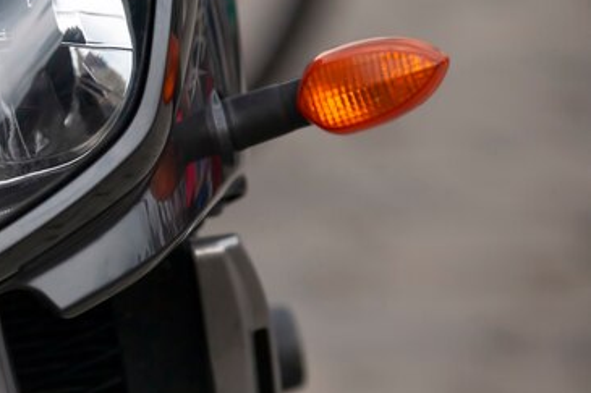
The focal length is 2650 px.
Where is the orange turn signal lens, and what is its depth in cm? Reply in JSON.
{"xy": [369, 83], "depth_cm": 125.2}
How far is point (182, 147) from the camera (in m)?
1.26
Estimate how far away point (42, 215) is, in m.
1.18
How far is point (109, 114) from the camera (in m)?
1.21
